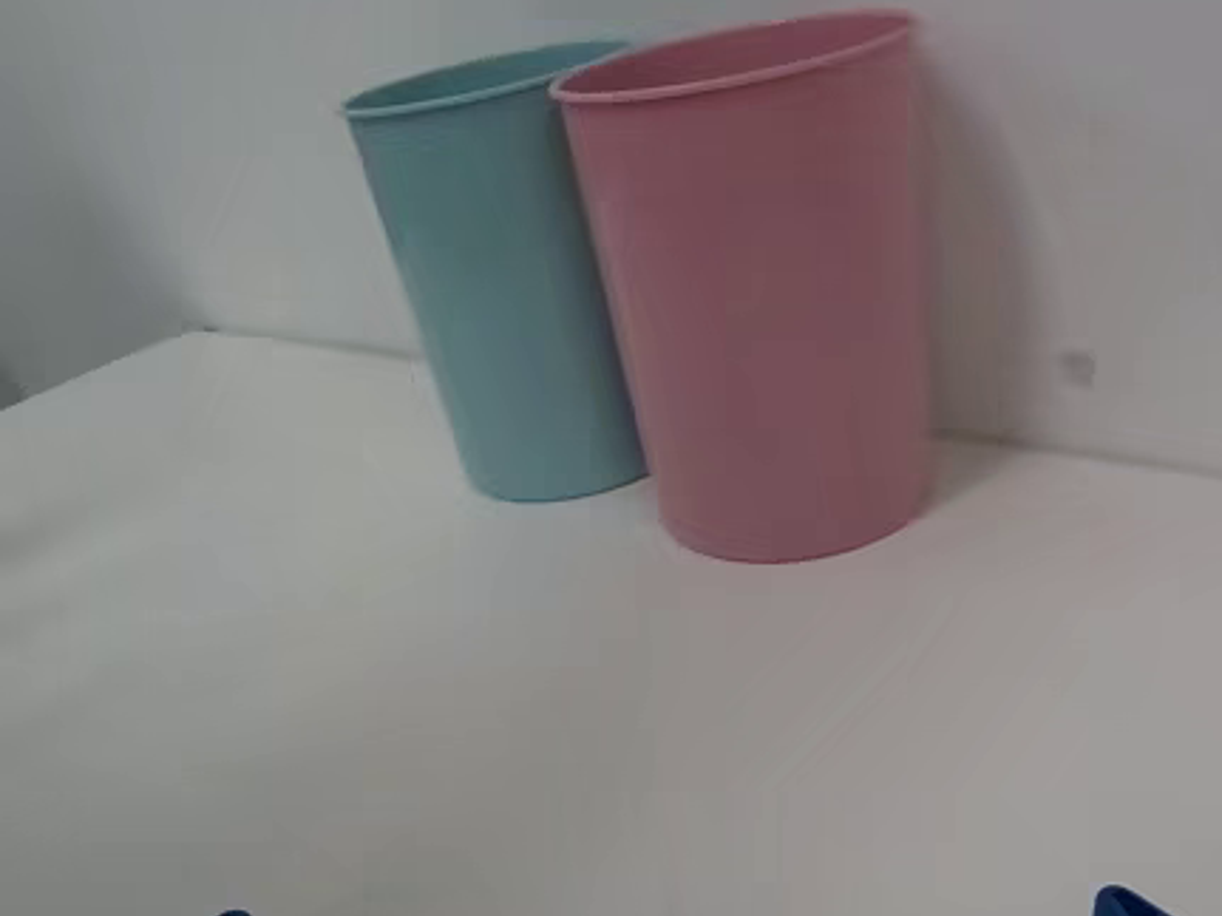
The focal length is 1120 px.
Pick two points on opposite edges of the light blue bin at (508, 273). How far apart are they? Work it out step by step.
Real size ≈ 26.5 cm
Edges: (484, 59), (502, 501)
Size in pixels = √((502 − 484)² + (501 − 59)²) = 442 px
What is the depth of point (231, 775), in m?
0.488
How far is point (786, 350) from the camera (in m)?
0.494
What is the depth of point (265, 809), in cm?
46.3
